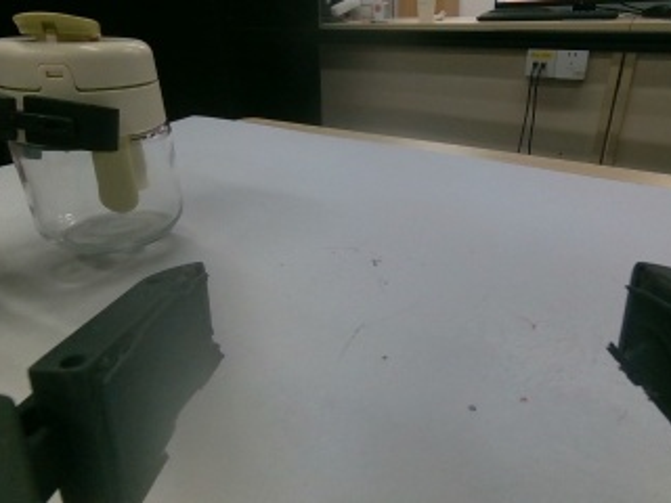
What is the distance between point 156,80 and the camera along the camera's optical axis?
278 millimetres

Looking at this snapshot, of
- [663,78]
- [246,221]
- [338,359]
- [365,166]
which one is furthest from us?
[663,78]

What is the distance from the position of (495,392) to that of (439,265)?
0.106m

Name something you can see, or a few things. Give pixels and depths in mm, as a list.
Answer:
- jar [78, 70]: 240 mm

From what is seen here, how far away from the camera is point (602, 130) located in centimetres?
130.2

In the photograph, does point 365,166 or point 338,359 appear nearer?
point 338,359

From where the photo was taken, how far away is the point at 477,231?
314mm

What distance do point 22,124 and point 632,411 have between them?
0.296m

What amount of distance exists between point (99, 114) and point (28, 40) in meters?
0.051

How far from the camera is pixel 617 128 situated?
1275 mm

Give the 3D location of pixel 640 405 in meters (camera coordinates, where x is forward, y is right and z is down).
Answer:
(0.173, 0.123, 0.062)

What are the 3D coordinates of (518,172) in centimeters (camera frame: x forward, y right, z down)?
(40.5, 16.8, -7.2)

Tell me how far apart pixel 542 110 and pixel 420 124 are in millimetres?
427

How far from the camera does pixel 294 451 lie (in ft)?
0.563

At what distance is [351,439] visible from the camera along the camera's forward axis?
0.174 metres

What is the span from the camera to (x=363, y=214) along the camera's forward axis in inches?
13.78

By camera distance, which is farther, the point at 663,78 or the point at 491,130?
the point at 491,130

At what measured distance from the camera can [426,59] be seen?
1.516 meters
